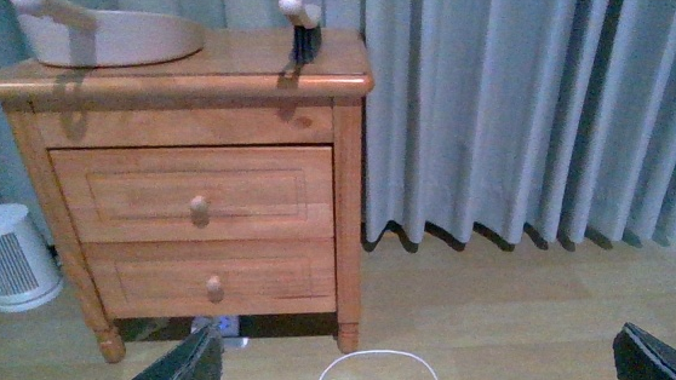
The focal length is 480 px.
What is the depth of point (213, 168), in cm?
66.5
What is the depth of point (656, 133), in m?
1.019
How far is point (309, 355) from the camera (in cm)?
89.1
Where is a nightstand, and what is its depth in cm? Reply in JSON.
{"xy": [194, 203], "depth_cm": 68.7}
